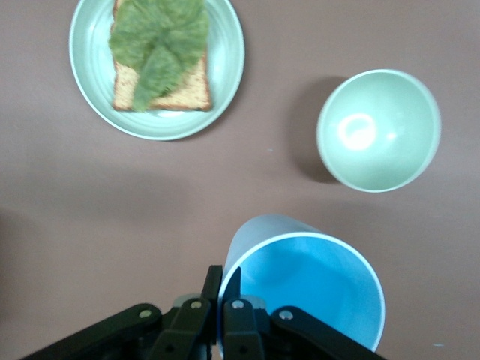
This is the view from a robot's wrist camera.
Determine whether the pale green bowl seen at (379, 127) is narrower than 9 centimetres. No.
For this image, determine the depth of the plate seen at (91, 55). 34.0 centimetres.
what is distance between the plate seen at (91, 55) and the blue cup seen at (295, 265) 33.0 centimetres.
For this image, determine the depth of the pale green bowl seen at (379, 127). 36.2 centimetres.
